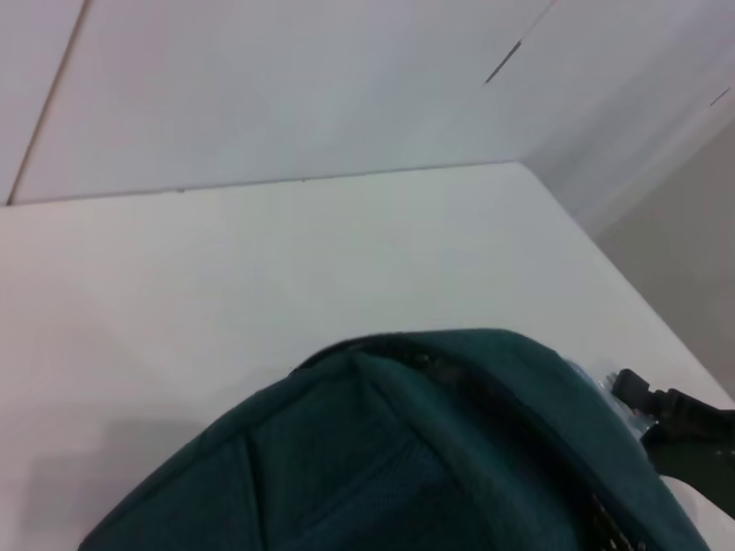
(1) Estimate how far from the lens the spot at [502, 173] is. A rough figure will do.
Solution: Roughly 81 cm
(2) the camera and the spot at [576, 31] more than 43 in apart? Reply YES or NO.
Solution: NO
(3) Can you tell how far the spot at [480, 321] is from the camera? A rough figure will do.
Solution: Roughly 59 cm
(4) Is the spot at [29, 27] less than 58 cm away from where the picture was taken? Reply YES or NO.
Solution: YES
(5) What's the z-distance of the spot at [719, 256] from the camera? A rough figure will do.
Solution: Roughly 164 cm
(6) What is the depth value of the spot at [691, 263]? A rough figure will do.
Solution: Roughly 168 cm
